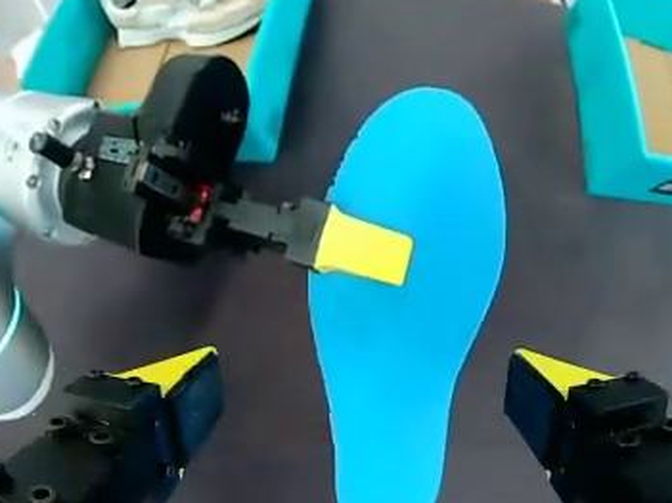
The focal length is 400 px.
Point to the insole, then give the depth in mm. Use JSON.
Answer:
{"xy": [406, 314], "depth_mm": 176}

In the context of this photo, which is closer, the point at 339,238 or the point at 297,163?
the point at 339,238

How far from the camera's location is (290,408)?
45.3 cm

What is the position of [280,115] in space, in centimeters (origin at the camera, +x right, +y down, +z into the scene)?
(-7.1, -16.9, 48.2)

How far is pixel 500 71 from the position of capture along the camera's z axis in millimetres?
487

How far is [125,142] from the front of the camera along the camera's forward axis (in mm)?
168

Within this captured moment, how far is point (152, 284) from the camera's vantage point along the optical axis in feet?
1.603

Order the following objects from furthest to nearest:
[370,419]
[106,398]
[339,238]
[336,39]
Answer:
1. [336,39]
2. [370,419]
3. [339,238]
4. [106,398]

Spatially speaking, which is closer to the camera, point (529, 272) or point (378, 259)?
point (378, 259)

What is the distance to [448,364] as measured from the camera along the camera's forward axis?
17.7 cm

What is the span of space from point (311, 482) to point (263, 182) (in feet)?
1.242

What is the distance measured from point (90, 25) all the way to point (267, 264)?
1.627 feet

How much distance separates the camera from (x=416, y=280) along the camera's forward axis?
0.578ft

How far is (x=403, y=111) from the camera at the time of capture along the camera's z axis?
19.0cm

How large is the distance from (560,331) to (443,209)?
36.2cm

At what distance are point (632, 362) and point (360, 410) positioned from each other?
45.0cm

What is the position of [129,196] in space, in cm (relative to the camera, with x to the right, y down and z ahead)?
(-9.5, -2.3, 16.6)

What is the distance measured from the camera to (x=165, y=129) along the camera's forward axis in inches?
6.64
